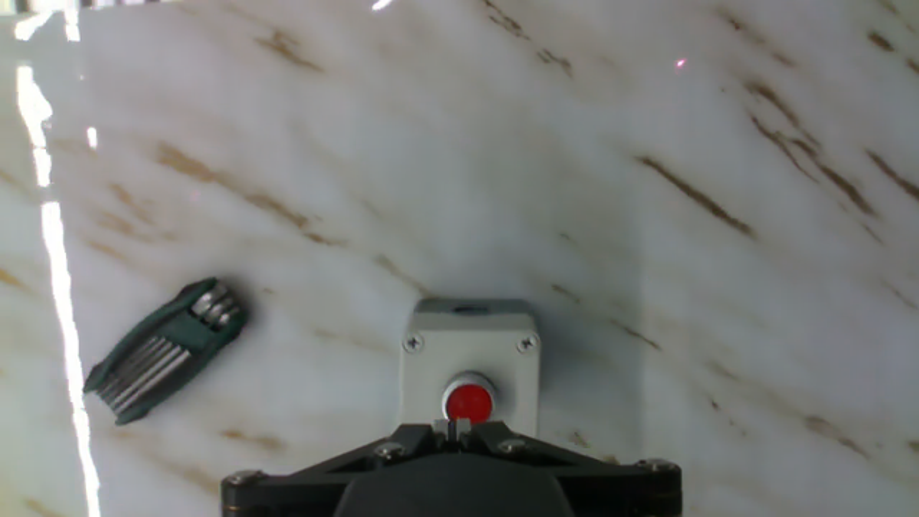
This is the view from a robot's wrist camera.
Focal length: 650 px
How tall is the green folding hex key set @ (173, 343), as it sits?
20 millimetres

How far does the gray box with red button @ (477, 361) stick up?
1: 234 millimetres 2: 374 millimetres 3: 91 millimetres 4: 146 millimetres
3

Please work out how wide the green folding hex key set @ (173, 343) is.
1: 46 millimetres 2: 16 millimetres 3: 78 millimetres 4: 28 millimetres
1

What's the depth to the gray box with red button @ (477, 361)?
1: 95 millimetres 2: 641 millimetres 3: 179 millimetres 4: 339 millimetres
4

